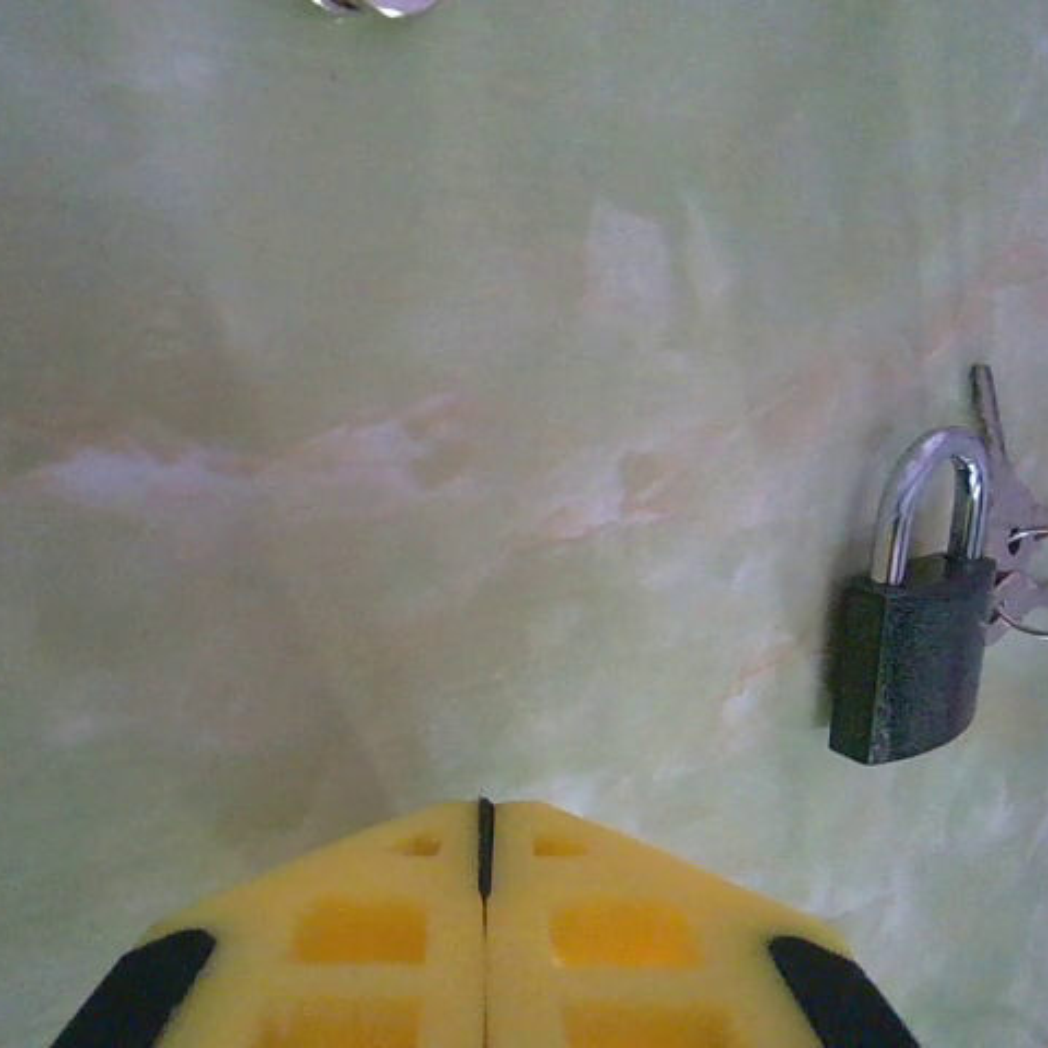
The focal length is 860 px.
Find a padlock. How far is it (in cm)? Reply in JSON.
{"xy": [911, 632], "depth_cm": 12.8}
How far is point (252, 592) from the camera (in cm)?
8.3
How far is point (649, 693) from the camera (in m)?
0.116
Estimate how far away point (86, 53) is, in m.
0.066
